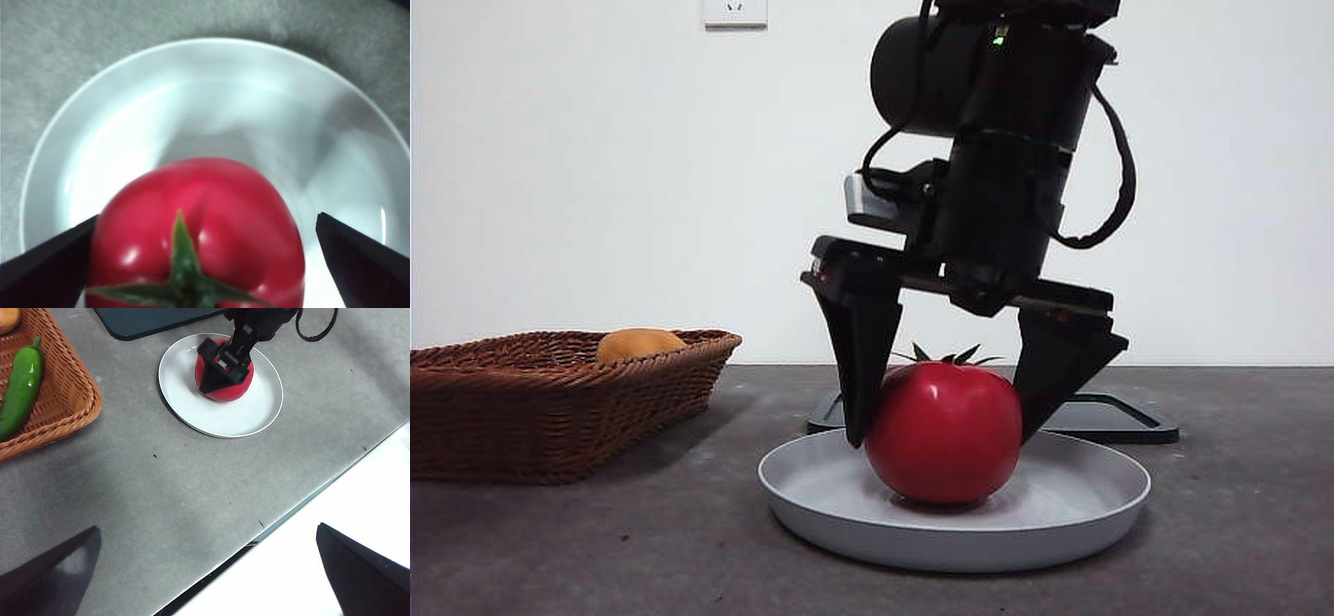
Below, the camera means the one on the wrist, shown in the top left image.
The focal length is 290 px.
- How far apart are the jaw tips and the plate located at (193, 83)?
1) 0.04 m 2) 0.02 m 3) 0.06 m
- 3) 0.06 m
- Would you say the tomato located at (198, 225) is less than 0.06 m from the gripper's fingertips?
1) Yes 2) No
- 1) Yes
